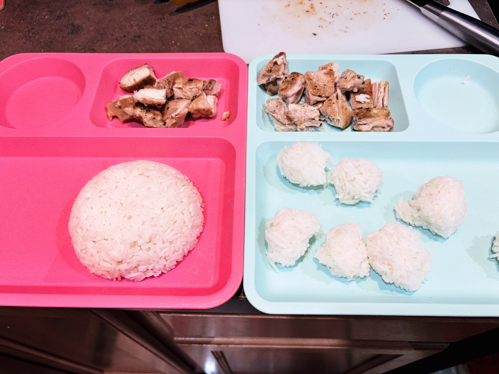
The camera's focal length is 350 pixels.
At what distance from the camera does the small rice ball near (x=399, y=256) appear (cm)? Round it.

Looks like 22 cm.

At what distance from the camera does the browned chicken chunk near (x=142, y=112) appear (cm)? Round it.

Looks like 29 cm.

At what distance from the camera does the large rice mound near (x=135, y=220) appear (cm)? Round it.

Looks like 24 cm.

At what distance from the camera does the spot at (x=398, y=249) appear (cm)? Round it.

Looks like 22 cm.

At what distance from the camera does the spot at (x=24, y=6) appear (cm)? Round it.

Looks like 38 cm.

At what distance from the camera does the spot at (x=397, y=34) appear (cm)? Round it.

Looks like 33 cm.

